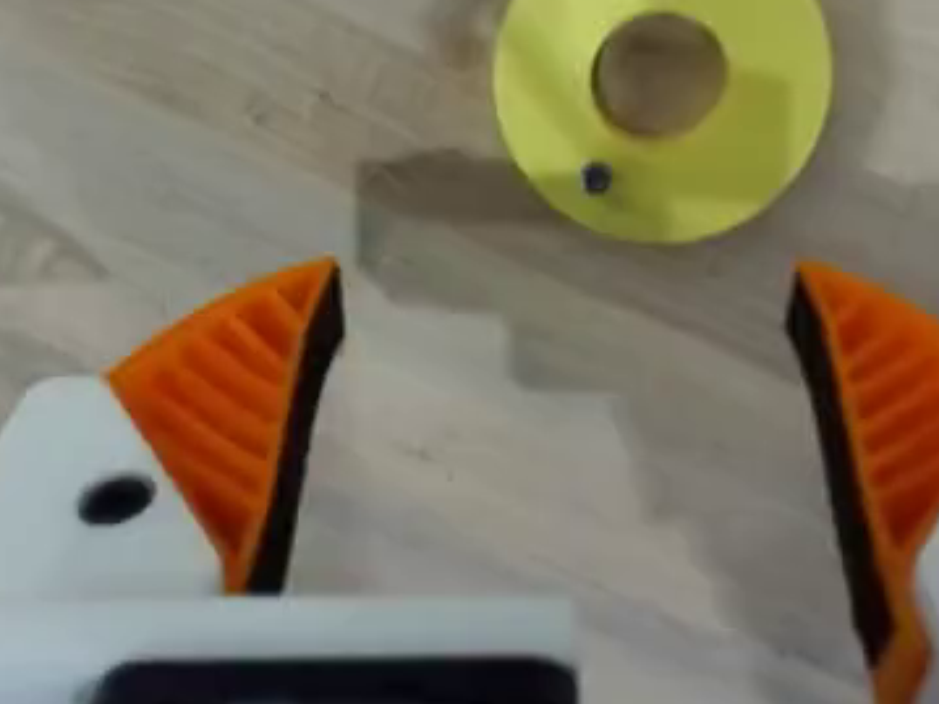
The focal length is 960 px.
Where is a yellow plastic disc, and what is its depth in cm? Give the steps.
Location: (665, 69)
Edge pixels: (495, 74), (830, 74)
Apparent span = 830 − 495 = 335 px
True span ≈ 8.8 cm
Depth = focal length × true span ÷ apparent span = 960 × 8.8 ÷ 335 = 25.2 cm
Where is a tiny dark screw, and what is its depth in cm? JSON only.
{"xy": [597, 179], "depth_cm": 26.2}
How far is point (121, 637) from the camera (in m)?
0.141
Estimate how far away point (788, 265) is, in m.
0.282
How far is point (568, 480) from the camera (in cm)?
31.1
